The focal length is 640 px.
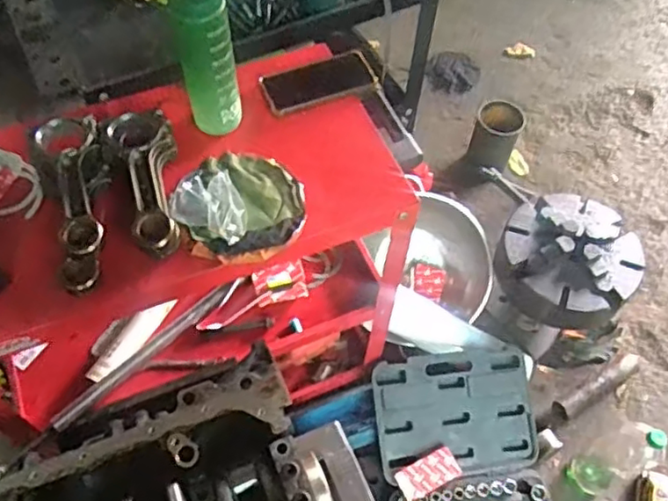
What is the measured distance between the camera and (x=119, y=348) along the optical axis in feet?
3.57

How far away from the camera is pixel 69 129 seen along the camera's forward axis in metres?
0.84

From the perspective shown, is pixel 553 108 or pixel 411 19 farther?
pixel 553 108

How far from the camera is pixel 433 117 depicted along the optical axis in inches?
77.62

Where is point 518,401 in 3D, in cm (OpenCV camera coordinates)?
(39.4, 32.3, 136.6)

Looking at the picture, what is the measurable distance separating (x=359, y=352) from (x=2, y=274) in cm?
83.2

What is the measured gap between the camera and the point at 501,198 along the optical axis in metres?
1.78

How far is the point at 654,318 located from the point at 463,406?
62.0 cm

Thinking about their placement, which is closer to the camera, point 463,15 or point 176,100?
point 176,100

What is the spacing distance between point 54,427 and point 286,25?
2.476ft

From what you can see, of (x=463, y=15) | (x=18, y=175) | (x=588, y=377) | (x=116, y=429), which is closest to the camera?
(x=116, y=429)

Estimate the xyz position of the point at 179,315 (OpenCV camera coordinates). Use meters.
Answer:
(-0.271, 0.114, 1.121)

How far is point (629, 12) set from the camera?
2.25 metres

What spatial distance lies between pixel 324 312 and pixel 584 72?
4.600ft

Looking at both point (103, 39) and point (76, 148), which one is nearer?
point (76, 148)

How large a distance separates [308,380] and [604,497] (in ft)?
2.22

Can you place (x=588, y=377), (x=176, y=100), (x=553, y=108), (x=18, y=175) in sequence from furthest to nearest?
(x=553, y=108) → (x=588, y=377) → (x=176, y=100) → (x=18, y=175)

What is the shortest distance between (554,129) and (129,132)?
1.47 m

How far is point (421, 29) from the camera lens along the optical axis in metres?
1.21

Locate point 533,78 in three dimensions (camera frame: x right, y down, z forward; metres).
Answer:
(0.649, -0.558, 2.073)

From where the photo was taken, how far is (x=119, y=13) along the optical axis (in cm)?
112.7

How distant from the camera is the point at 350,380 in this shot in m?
1.42

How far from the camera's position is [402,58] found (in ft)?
4.00
